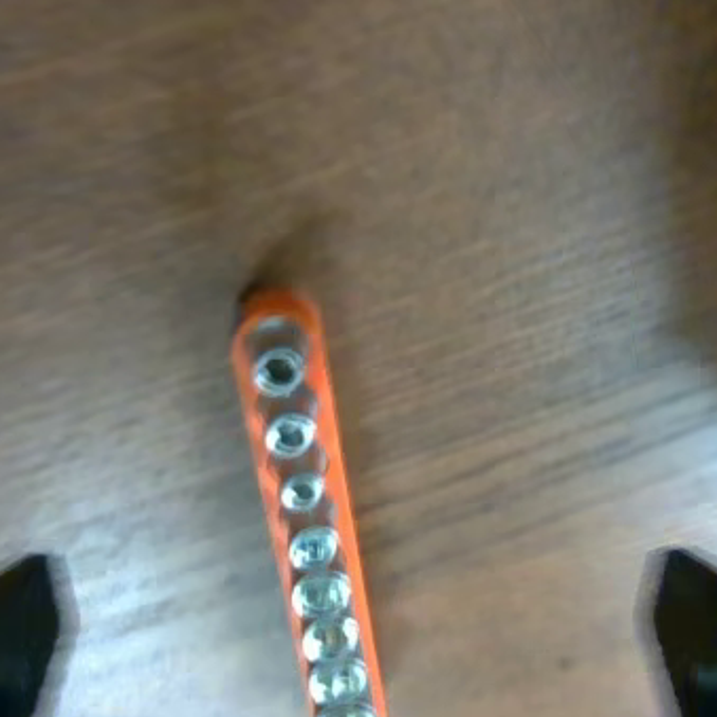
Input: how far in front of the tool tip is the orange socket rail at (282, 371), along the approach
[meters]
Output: The axial distance from the jaws to the orange socket rail at (282, 371) is 0.033 meters.
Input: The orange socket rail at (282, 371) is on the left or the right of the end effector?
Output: With respect to the fingers, the orange socket rail at (282, 371) is located on the left.
